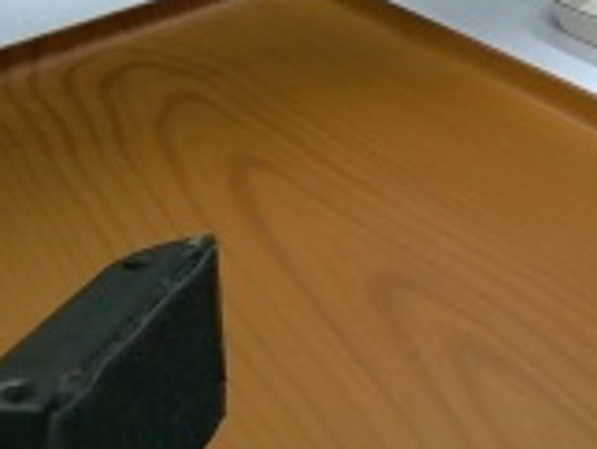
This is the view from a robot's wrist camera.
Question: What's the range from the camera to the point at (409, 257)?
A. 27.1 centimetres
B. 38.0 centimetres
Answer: A

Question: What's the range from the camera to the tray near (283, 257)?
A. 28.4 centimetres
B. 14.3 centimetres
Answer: A

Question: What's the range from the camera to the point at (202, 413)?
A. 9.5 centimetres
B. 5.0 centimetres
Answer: A

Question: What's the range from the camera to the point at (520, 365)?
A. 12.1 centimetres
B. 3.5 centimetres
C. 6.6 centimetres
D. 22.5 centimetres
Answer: D

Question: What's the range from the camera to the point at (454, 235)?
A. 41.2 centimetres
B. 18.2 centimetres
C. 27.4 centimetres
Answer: C

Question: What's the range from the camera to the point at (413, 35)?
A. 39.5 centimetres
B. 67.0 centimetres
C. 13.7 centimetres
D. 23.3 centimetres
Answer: A

